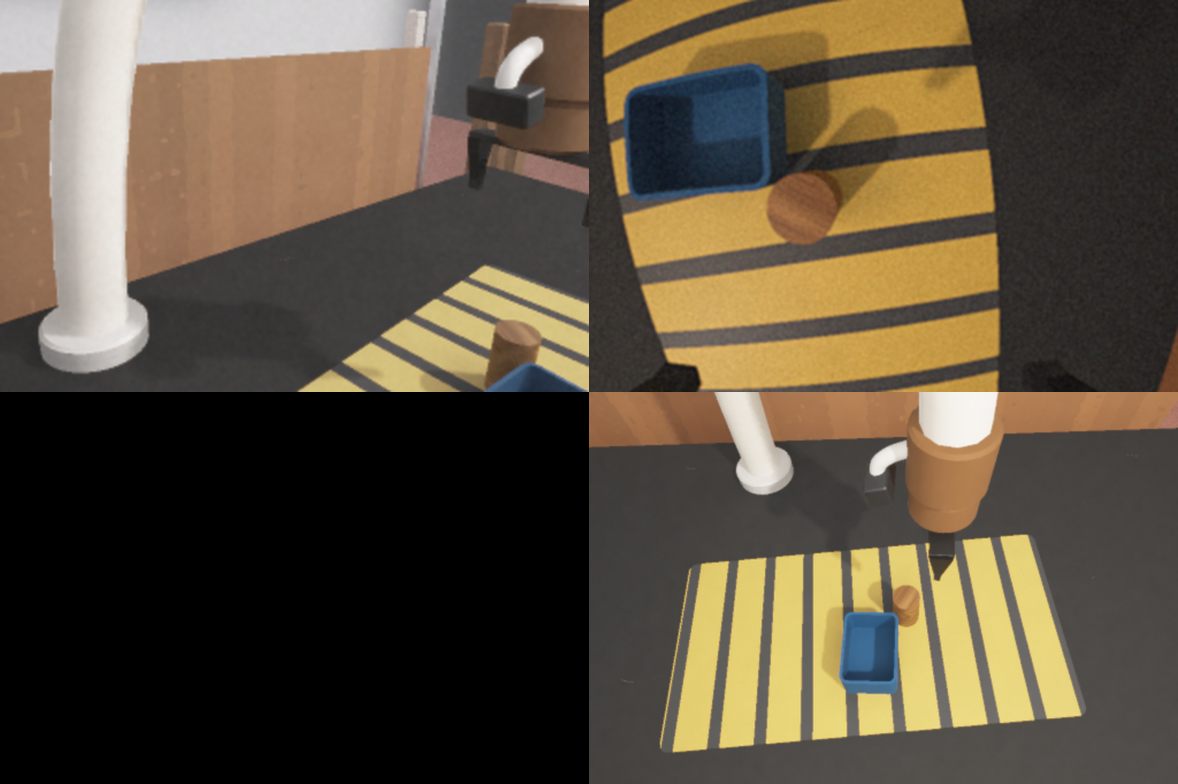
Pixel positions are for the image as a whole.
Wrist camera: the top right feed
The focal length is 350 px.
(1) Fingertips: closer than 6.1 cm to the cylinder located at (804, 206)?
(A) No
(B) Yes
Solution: (A)
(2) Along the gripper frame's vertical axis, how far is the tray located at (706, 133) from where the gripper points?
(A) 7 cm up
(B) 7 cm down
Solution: (A)
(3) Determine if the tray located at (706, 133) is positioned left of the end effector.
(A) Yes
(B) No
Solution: (A)
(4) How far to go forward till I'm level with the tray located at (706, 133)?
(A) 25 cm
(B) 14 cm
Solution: (B)
